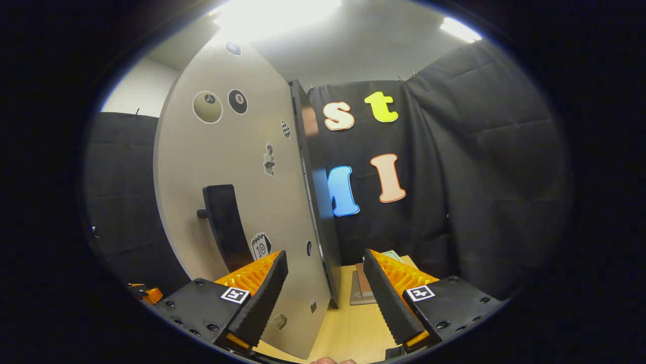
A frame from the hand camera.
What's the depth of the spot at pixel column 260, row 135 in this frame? 9.3 inches
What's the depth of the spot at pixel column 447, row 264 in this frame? 26.1 inches
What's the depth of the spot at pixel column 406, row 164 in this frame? 32.2 inches
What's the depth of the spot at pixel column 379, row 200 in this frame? 33.2 inches
